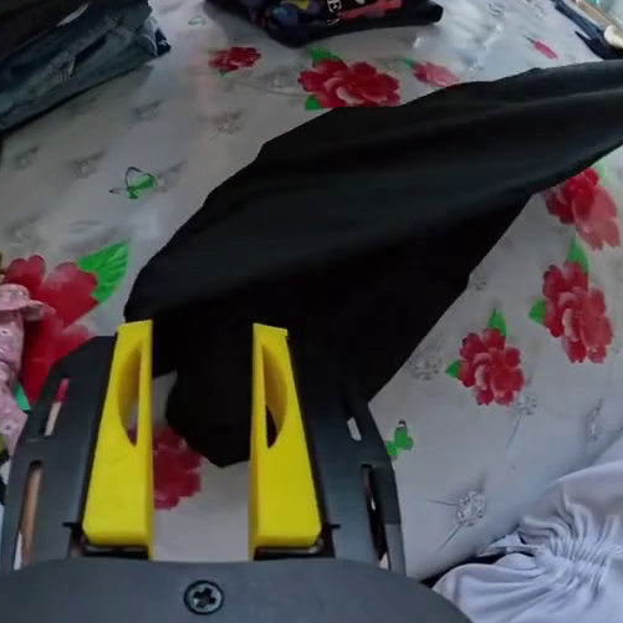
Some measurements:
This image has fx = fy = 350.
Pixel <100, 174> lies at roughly 14.8 in from the camera.
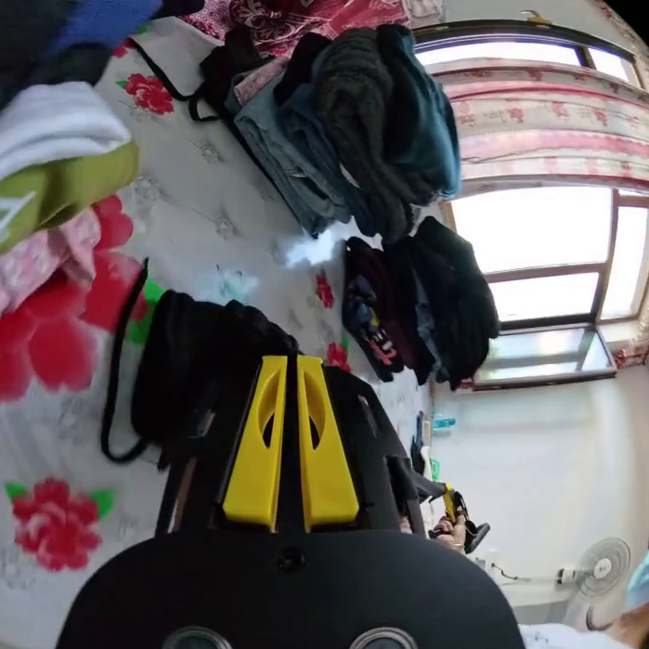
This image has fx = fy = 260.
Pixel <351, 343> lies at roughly 27.7 in from the camera.
